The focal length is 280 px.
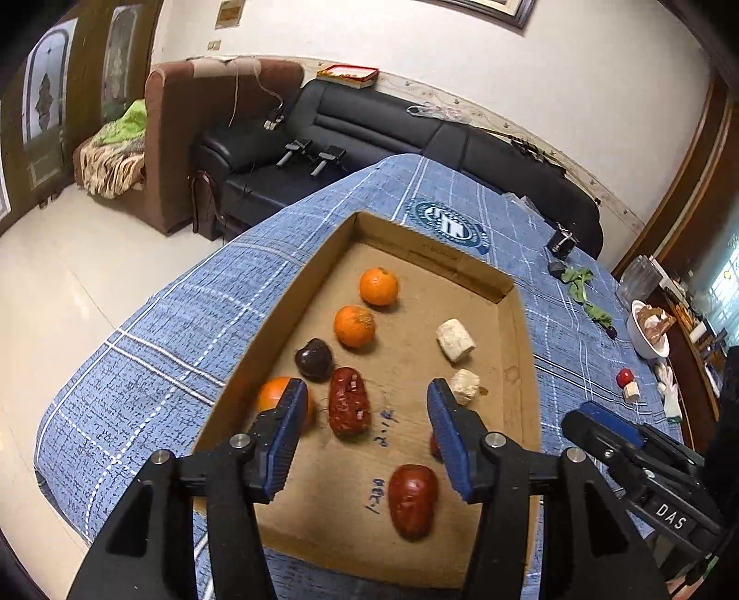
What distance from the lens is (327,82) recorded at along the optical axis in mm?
1195

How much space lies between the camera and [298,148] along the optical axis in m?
1.194

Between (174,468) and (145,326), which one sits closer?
(174,468)

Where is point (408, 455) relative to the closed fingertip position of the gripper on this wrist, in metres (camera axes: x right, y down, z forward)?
(0.028, 0.063, 0.042)

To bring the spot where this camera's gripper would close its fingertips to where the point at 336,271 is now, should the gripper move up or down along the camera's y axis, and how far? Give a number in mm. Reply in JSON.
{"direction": "up", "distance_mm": 74}

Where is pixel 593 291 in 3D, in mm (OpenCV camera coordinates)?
(510, -44, 493)

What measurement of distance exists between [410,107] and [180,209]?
51.75 inches

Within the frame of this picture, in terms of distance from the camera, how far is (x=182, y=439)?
13.3 centimetres

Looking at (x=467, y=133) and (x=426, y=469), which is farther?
(x=467, y=133)

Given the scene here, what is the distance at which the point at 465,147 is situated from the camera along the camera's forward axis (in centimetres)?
114.9

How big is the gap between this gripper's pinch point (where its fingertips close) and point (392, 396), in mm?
77

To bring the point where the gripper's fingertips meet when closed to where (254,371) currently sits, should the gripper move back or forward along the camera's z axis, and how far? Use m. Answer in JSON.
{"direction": "forward", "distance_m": 0.033}

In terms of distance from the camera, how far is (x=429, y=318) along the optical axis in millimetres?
268

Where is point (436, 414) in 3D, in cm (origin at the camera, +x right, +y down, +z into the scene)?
(2.6, 3.9, 10.1)

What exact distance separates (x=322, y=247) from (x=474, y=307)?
0.180 m

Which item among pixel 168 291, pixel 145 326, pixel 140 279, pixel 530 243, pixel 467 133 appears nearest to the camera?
pixel 145 326

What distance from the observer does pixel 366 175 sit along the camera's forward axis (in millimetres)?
464

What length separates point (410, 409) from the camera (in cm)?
19.7

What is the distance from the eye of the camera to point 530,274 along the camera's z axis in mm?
416

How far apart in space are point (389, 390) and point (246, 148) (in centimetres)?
131.5

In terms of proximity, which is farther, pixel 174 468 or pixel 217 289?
pixel 217 289

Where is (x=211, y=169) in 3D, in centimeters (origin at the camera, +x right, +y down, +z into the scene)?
(-72.5, -65.9, 105.5)

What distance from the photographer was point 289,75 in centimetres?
118.0

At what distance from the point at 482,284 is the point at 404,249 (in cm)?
10.1

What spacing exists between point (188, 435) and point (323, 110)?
1.608 meters

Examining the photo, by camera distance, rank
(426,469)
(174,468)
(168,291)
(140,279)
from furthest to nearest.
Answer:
(140,279) → (168,291) → (426,469) → (174,468)

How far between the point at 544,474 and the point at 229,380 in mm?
148
